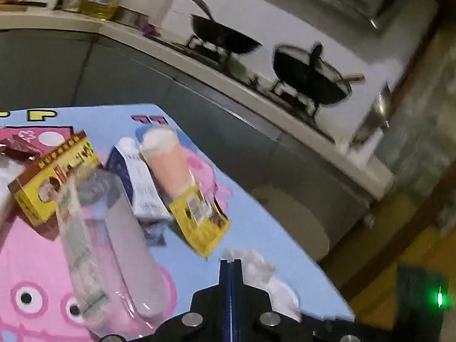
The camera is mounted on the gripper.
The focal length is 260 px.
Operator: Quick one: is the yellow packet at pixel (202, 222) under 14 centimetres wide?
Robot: Yes
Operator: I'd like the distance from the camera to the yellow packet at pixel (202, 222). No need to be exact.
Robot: The depth is 14 inches.
